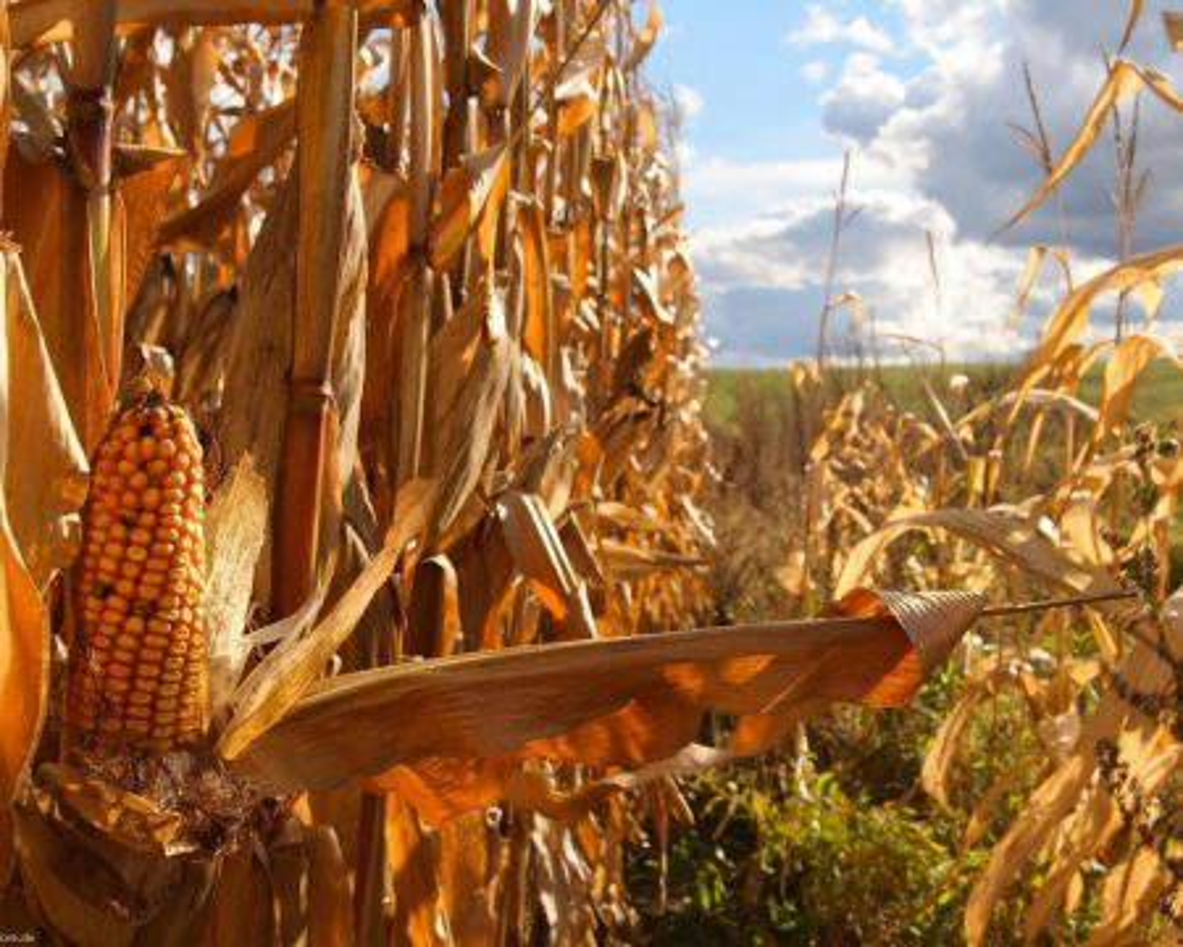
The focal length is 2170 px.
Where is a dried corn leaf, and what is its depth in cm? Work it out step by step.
Position in the image: (595, 693)
Opposite edges: (232, 756), (963, 630)
Size in the image = √((963 − 232)² + (756 − 630)²) = 742 px
Physical size ≈ 32.0 cm
Depth = focal length × physical size / size in the image = 2170 × 32.0 / 742 = 93.6 cm
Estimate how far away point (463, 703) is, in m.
0.938
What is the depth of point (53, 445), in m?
0.873
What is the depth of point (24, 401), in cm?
87.2
